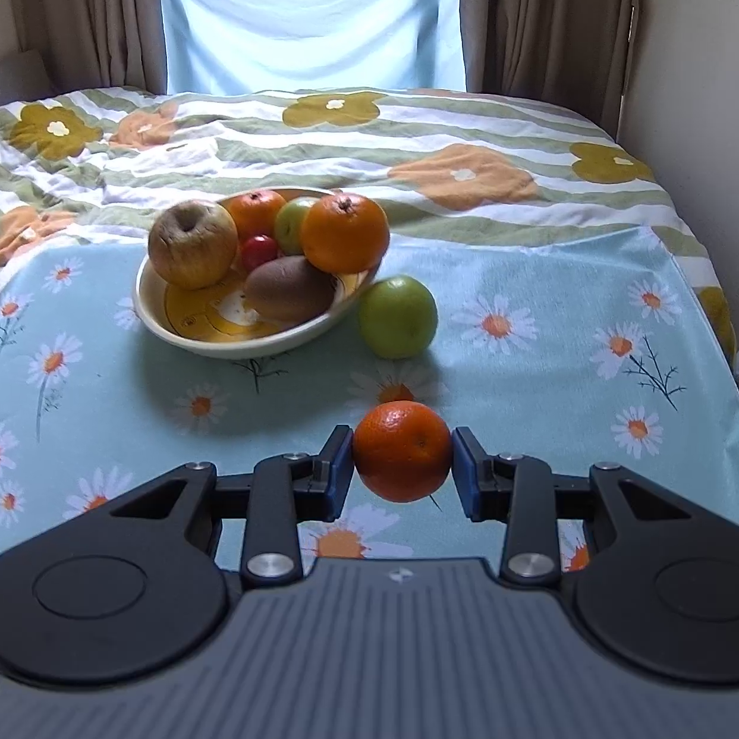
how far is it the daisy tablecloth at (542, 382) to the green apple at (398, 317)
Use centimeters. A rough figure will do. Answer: Roughly 11cm.
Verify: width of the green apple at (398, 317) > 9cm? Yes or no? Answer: No.
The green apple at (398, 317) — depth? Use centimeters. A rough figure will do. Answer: Depth: 27cm.
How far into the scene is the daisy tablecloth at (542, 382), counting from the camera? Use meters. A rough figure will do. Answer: 0.29m.
